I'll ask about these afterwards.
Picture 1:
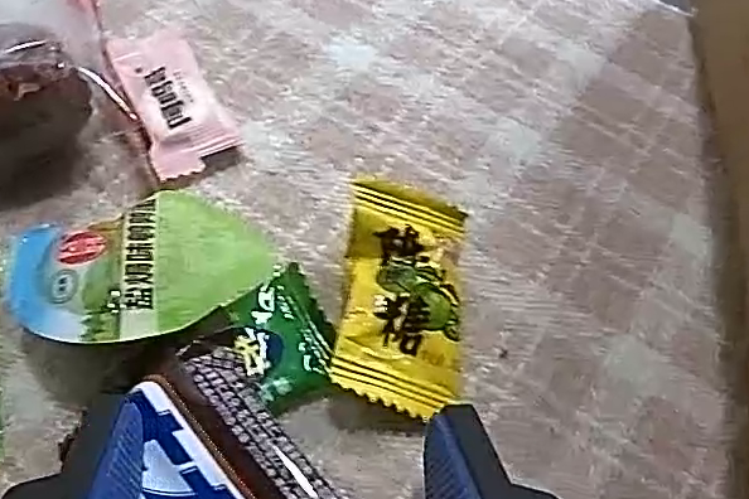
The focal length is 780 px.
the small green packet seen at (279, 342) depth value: 15 cm.
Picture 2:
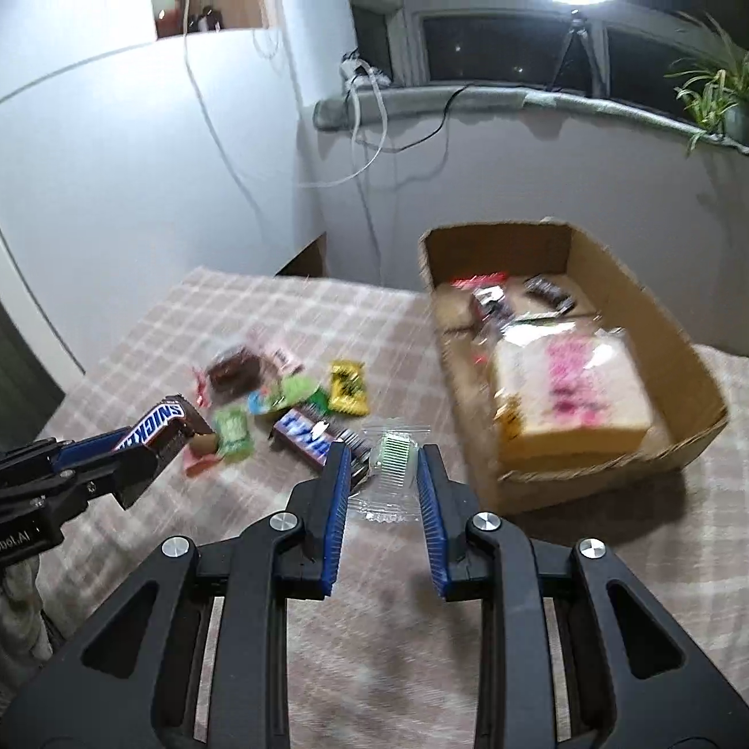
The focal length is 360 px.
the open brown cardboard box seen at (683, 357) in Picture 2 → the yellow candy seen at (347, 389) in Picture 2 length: 25 cm.
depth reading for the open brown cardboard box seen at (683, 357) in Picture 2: 18 cm.
